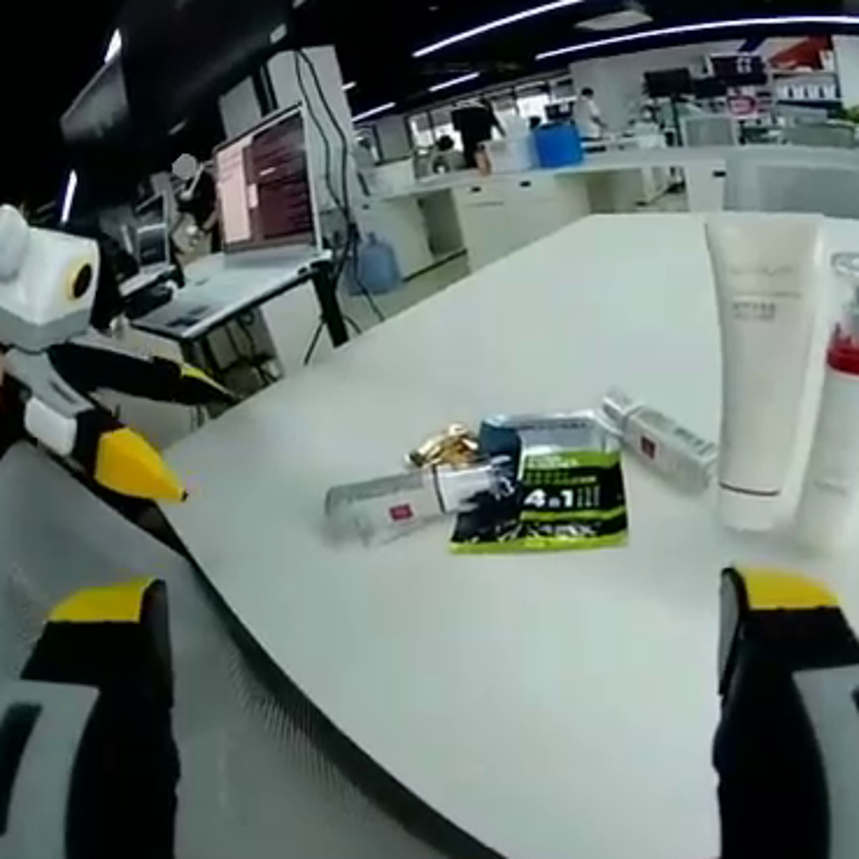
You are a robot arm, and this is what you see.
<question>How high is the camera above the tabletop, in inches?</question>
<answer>9.3</answer>
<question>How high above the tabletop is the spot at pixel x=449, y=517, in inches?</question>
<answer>0.0</answer>
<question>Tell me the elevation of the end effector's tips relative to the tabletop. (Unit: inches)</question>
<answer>5.2</answer>
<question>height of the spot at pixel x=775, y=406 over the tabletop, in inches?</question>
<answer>3.6</answer>
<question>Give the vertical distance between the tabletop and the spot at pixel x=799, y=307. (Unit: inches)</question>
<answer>5.7</answer>
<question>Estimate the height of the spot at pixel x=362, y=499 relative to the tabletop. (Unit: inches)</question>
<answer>1.3</answer>
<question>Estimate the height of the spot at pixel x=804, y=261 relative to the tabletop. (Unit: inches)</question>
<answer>6.6</answer>
